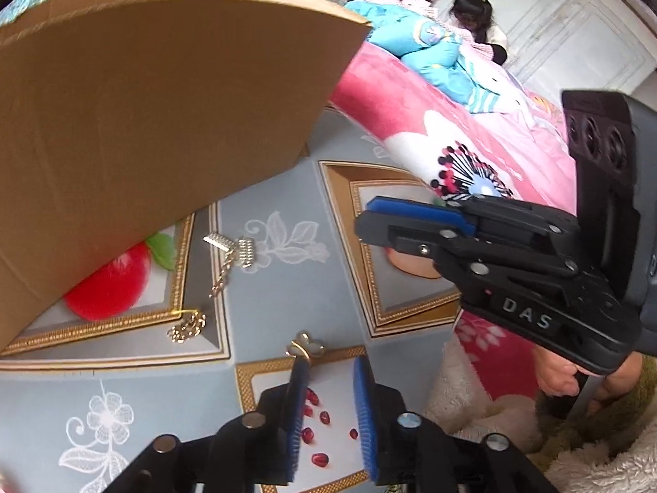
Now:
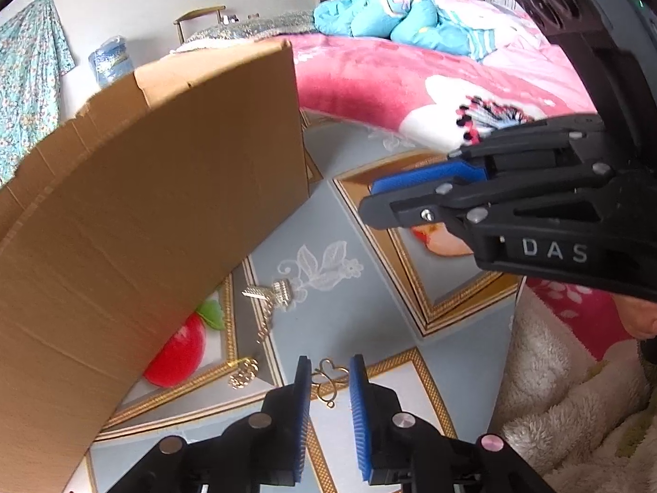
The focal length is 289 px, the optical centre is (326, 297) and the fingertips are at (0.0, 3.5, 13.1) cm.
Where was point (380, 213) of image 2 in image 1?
[375, 229]
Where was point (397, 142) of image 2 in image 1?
[386, 154]
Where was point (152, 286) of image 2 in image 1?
[124, 193]
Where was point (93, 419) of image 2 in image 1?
out of view
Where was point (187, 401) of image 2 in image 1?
[114, 343]
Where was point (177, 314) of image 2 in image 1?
[130, 237]
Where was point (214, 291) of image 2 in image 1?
[172, 225]
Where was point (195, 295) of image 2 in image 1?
[157, 222]
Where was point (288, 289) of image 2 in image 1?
[253, 250]
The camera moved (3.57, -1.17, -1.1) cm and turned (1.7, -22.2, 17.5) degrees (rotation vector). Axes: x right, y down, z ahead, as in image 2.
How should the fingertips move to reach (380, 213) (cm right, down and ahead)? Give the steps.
In image 1: (375, 229)
Lens distortion: small
With the camera's turn undone = (375, 229) rotated by (-1.7, 22.2, -17.5) degrees = (476, 197)
Parallax in x = 476 − 380 = 96 px
Pixels from centre = 476 − 326 = 150 px
Depth = (focal length × move right − pixels from centre × move ahead) / parallax = (289 × 3.57 − 150 × (-1.1)) / 96 = (1031.73 − (-165)) / 96 = 1196.73 / 96 = 12.5 cm
Right of the camera ≈ 2.5 cm
Down from the camera ≈ -3.8 cm
From the fingertips = (right, down, depth) − fingertips = (2.5, -3.8, 12.5) − (0.0, 3.5, 13.1) = (2.5, -7.3, -0.6) cm
Between the fingers? no
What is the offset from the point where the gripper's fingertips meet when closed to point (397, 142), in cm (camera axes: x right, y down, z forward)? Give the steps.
In image 1: (386, 154)
Lens distortion: too large to triangulate
Estimated depth ≈ 21.2 cm
Right of the camera ≈ 6.0 cm
Down from the camera ≈ -13.0 cm
From the fingertips = (right, down, depth) − fingertips = (6.0, -13.0, 21.2) − (0.0, 3.5, 13.1) = (6.0, -16.5, 8.1) cm
Between the fingers? no
